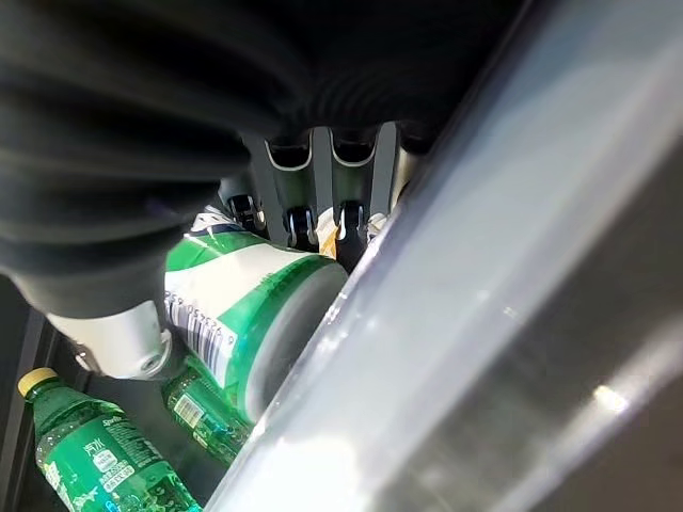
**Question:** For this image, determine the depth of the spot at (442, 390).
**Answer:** 6.2 cm

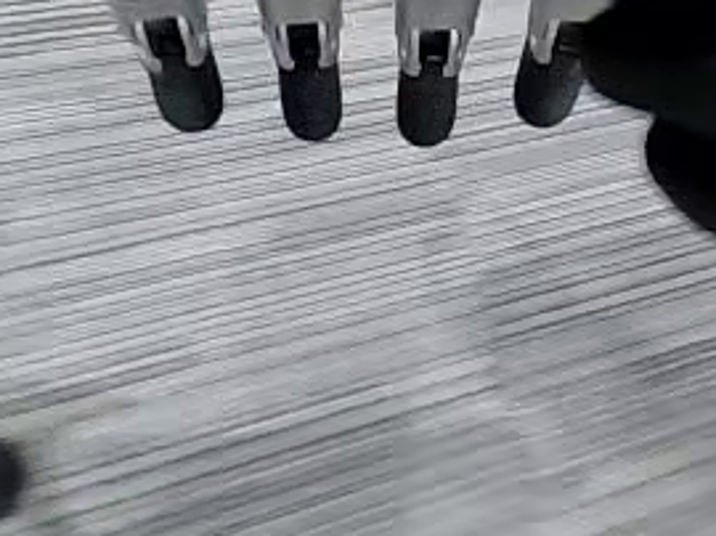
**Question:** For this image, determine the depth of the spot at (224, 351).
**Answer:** 60.1 cm

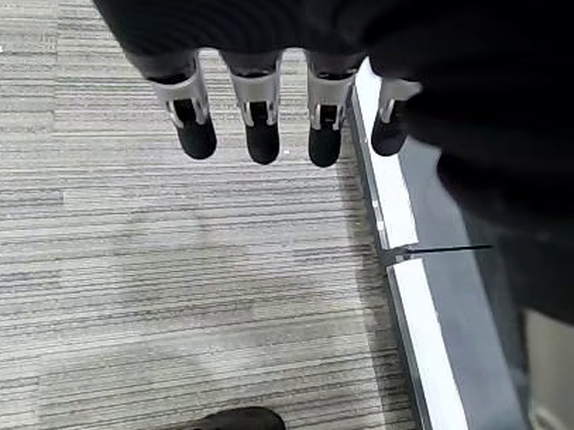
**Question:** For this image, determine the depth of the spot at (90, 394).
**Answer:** 54.6 cm

